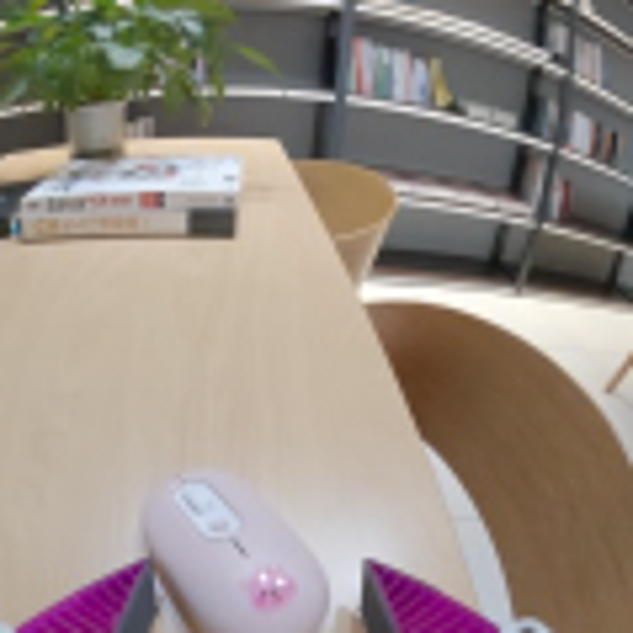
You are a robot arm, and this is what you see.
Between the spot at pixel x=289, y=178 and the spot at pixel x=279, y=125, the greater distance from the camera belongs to the spot at pixel x=279, y=125.
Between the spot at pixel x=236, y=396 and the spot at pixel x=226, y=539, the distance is 13.3 cm.
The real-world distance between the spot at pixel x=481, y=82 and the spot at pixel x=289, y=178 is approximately 182.4 cm.
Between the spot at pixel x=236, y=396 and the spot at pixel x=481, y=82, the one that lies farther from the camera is the spot at pixel x=481, y=82.
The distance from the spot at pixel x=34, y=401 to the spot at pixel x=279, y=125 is 202.1 cm.
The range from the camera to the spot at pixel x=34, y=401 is 26.3 cm.
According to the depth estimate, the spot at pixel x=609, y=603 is 24.7 cm from the camera.
